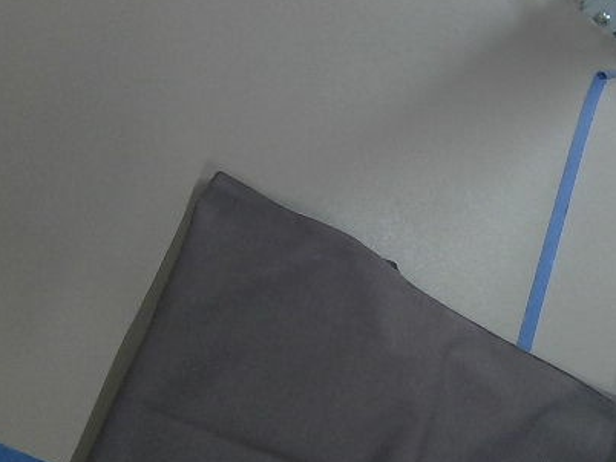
(1) What's the range from the camera to the spot at <532, 239> (centimetres)? Just the number.
Solution: 40.1
(2) How far does the camera sit from the spot at <270, 276> (centimetres)? Just the number.
Solution: 32.3
(3) Measure how far the spot at <270, 276> and the spot at <150, 383> are from each other. [centimetres] Just the number.
Solution: 7.2
(4) What's the camera depth reading for the spot at <535, 26> (centimetres)? Just the number.
Solution: 44.4
(5) I'd like to know the distance between the spot at <340, 54> and the spot at <62, 121>. [centimetres] Just the number.
Solution: 14.6
(6) Camera distance of the spot at <62, 121> (centimetres)? Just the number.
Solution: 30.0
(7) Estimate how far from the lens the spot at <150, 383> is. [centimetres] Just the number.
Solution: 28.7
